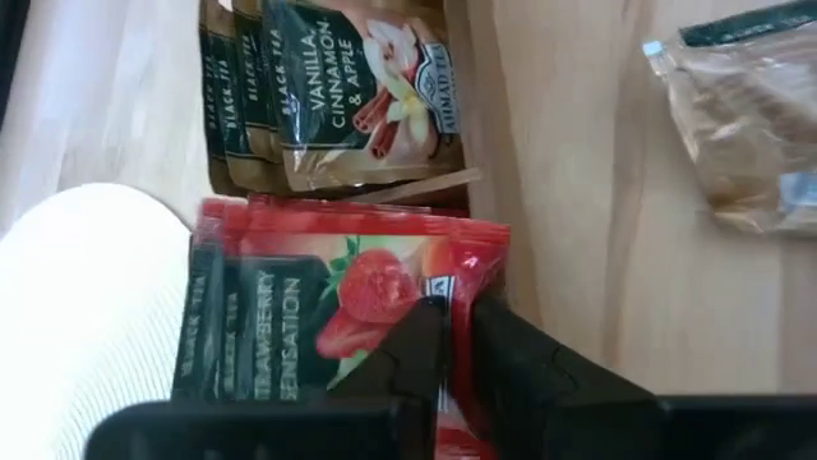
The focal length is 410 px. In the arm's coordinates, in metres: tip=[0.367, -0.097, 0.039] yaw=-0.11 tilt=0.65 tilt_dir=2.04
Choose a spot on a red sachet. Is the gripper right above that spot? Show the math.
Red sachet: pixel (475, 276)
Going straight down, the gripper lands at: (490, 307)
Error right in the picture: about 0.009 m (as if seen from straight overhead; perspective puts the point's pixel left of the landing spot)
Error up in the picture: about 0.008 m
Picture right, in the arm's axes = (cos(yaw), sin(yaw)) = (cos(-0.11), sin(-0.11)) = (0.994, -0.110)
Picture up, in the arm's axes = (-sin(yaw), cos(yaw)) = (0.110, 0.994)
Move = error right * picture right + error up * picture up = 0.009 * (0.994, -0.110) + 0.008 * (0.110, 0.994) = (0.010, 0.007) m
Target = tip + move = (0.367, -0.097) + (0.010, 0.007) = (0.377, -0.090) m
Distance to move = sqrt(0.010^2 + 0.007^2) = 0.012 m
Lined up (within 0.02 m)? 0.012 < 0.02, so yes
